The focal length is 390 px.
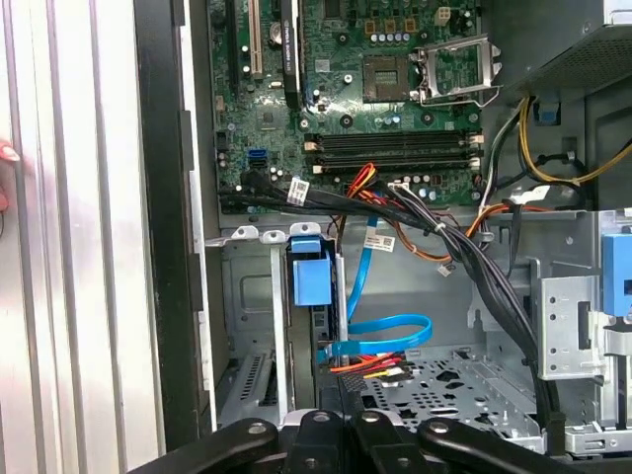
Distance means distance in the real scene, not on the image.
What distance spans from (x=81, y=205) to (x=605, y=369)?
438 millimetres

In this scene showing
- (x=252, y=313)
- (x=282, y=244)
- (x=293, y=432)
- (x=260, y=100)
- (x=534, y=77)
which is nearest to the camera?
(x=293, y=432)

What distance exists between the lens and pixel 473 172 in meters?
0.365

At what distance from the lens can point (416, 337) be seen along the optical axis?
0.762 ft

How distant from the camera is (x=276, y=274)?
226mm

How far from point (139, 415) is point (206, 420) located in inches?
8.43

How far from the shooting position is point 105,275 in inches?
14.99

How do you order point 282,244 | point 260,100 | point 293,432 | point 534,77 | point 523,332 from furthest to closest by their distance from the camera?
point 260,100
point 534,77
point 523,332
point 282,244
point 293,432

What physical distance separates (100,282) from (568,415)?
403mm

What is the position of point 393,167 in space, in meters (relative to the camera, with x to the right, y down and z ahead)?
(0.071, -0.066, 0.350)

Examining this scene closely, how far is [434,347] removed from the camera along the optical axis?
391 mm

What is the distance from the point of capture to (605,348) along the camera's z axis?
0.228 m

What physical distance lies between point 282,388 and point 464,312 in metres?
0.231

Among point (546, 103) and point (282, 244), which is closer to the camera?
point (282, 244)

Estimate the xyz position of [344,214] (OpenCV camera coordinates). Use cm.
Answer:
(2.4, -2.1, 30.5)

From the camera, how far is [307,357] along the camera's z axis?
232 millimetres

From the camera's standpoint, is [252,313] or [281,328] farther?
[252,313]

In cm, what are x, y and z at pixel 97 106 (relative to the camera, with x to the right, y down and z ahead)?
(-20.7, -12.9, 37.1)

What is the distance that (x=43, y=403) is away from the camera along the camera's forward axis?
384 mm

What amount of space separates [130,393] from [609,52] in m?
0.488

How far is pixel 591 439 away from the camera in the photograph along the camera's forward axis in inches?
8.97

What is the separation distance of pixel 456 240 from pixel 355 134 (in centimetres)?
13.2

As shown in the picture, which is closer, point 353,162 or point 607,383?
point 607,383
